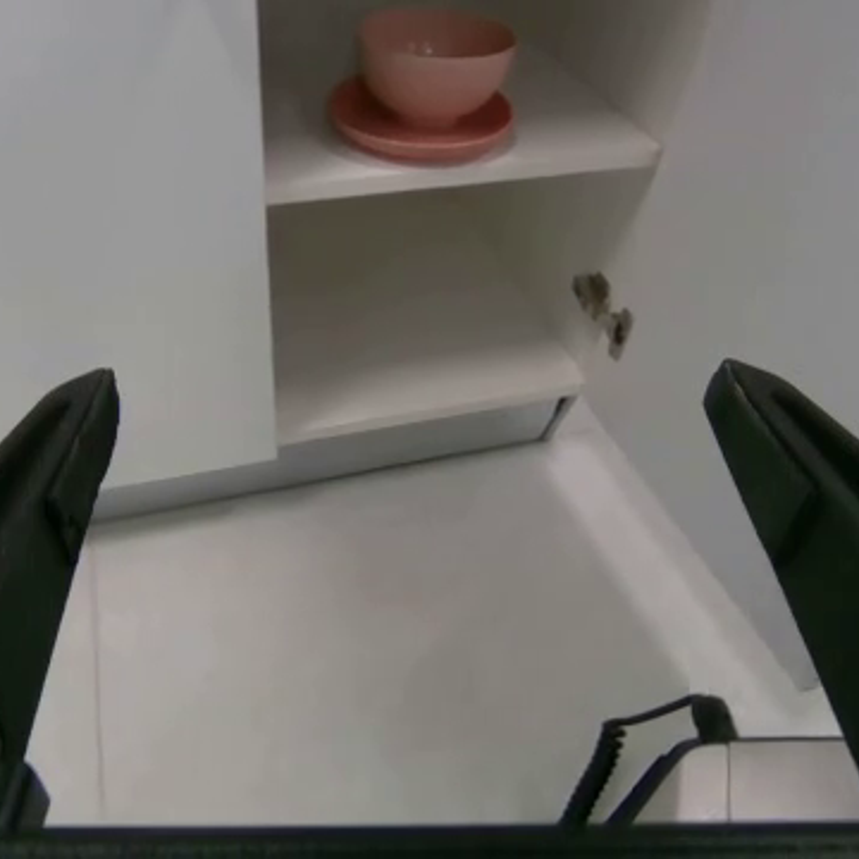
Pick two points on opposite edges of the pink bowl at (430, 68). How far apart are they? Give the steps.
Physical span ~ 12.6 cm
Edge pixels: (363, 68), (509, 68)
Apparent span = 509 - 363 = 146 px
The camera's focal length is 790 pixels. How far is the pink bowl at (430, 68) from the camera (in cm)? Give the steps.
Distance = focal length * physical span / apparent span = 790 * 12.6 / 146 = 68.2 cm
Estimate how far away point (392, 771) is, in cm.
71.9
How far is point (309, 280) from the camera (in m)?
1.005
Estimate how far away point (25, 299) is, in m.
0.626
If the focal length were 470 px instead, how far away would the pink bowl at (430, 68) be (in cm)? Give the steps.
Distance = focal length * physical span / apparent span = 470 * 12.6 / 146 = 40.6 cm
